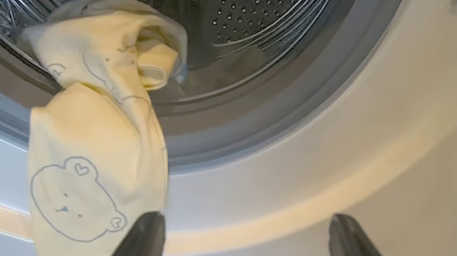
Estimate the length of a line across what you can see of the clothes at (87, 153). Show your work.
Actual size ≈ 9.8 cm
Opposite edges: (27, 157), (167, 150)
Apparent size = sqrt((167 - 27)^2 + (157 - 150)^2) = 140 px
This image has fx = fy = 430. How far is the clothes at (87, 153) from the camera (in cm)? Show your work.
Depth = focal length * actual size / apparent size = 430 * 9.8 / 140 = 30.1 cm
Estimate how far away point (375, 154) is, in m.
0.32
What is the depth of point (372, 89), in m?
0.29
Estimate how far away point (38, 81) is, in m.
0.32
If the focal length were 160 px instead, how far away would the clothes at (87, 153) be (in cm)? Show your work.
Depth = focal length * actual size / apparent size = 160 * 9.8 / 140 = 11.2 cm
